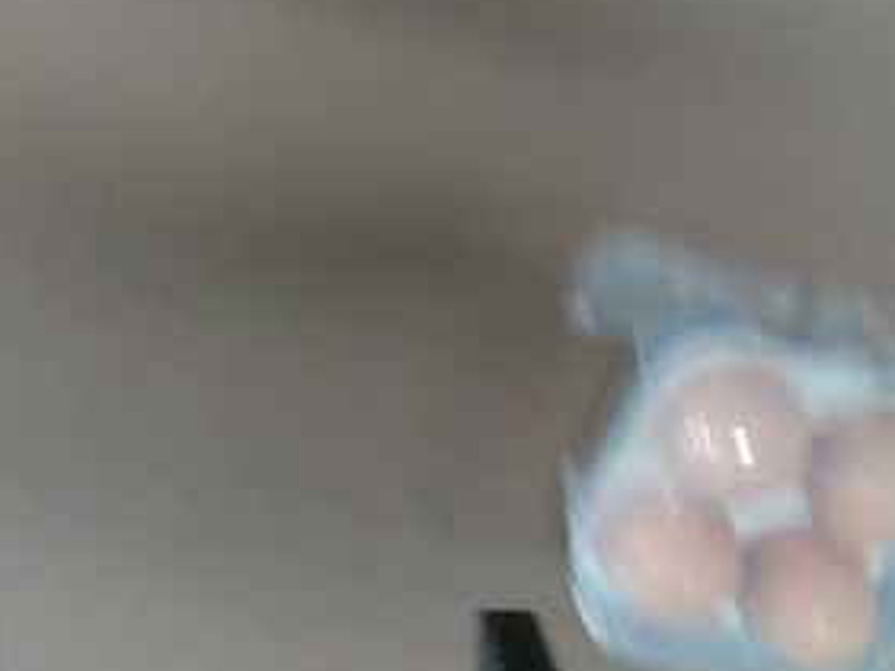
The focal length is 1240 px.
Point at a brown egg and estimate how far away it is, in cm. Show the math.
Position in the image: (807, 605)
Opposite edges: (743, 603), (874, 603)
Span in the image = 874 - 743 = 131 px
Actual span ≈ 3.7 cm
Distance from the camera = focal length × actual span / span in the image = 1240 × 3.7 / 131 = 35.0 cm
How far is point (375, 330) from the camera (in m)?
0.39
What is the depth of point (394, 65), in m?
0.35
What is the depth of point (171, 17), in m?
0.35
